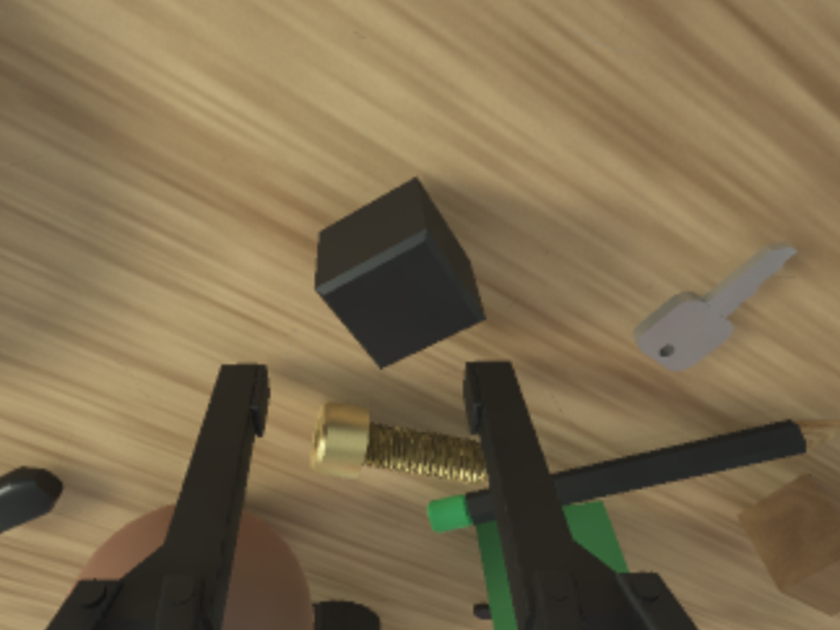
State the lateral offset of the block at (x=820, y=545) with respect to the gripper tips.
129 mm right
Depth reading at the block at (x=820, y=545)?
180 mm
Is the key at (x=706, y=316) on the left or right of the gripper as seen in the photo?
Right
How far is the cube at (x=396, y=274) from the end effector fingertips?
48 mm
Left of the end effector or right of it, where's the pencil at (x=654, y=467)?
Right
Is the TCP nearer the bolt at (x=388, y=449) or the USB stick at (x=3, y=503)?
The bolt
